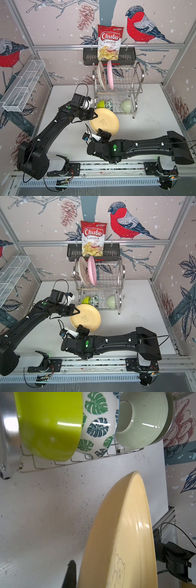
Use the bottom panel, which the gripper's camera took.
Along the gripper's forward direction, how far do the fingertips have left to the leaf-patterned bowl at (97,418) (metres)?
about 0.110 metres
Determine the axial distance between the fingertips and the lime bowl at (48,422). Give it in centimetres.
about 7.8 centimetres
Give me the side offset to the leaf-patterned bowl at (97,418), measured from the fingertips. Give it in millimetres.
18 millimetres right
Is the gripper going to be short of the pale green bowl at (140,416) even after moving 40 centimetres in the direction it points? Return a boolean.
false
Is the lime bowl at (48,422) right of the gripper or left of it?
left
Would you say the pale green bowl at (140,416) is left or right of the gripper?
right
